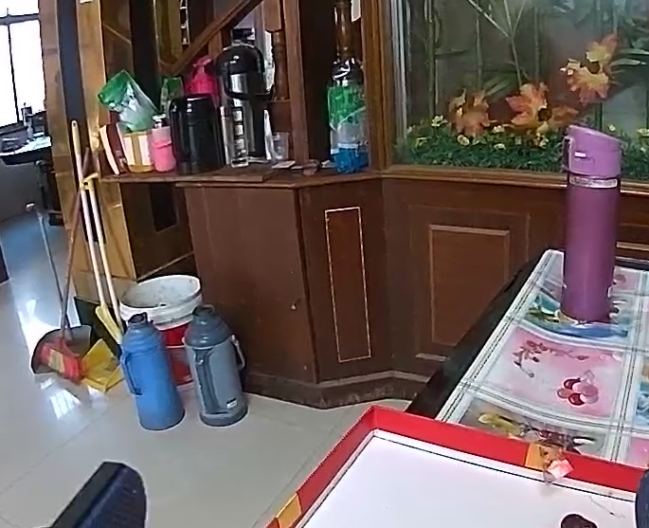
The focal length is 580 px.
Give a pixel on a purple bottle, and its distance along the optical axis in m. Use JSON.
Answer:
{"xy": [591, 227], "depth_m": 0.596}

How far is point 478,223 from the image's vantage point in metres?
1.51

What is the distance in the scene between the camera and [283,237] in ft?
5.37

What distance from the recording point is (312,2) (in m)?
1.60

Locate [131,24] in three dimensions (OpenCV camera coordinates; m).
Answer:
(-0.730, -0.888, 1.954)

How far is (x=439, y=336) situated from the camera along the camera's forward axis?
169.7 centimetres

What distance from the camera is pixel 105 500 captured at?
91mm

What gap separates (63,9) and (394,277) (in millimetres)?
1582

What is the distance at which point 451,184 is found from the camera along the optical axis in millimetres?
1511

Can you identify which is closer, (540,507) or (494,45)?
(540,507)

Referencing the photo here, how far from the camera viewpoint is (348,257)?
1.67 meters

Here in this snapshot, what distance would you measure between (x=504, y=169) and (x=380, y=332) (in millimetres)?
628

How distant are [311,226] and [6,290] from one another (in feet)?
8.11

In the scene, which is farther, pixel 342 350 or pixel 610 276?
pixel 342 350

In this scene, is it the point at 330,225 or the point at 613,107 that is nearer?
the point at 613,107

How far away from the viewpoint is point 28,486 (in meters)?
1.50

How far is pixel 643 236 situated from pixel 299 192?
908 millimetres

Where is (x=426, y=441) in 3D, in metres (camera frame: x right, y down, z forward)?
(0.076, 0.134, 0.423)
